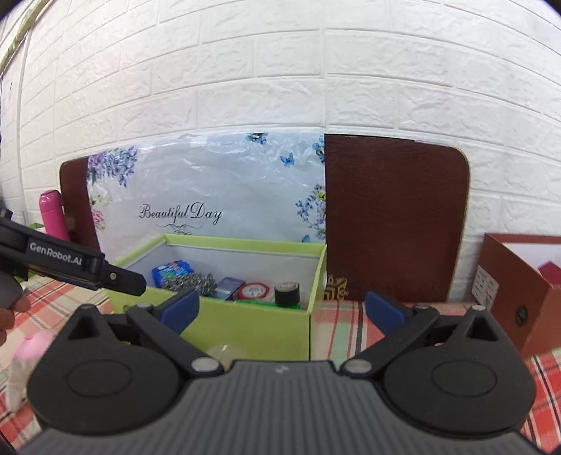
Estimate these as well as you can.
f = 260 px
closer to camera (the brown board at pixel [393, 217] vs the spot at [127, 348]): The spot at [127, 348]
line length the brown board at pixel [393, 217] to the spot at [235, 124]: 27.1 centimeters
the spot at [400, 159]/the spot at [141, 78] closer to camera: The spot at [400, 159]
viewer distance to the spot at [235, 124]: 37.5 centimeters
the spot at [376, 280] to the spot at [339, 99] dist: 27.0 centimeters
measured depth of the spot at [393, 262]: 35.6 centimeters
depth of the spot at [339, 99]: 33.2 centimeters
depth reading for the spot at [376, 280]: 37.0 centimeters
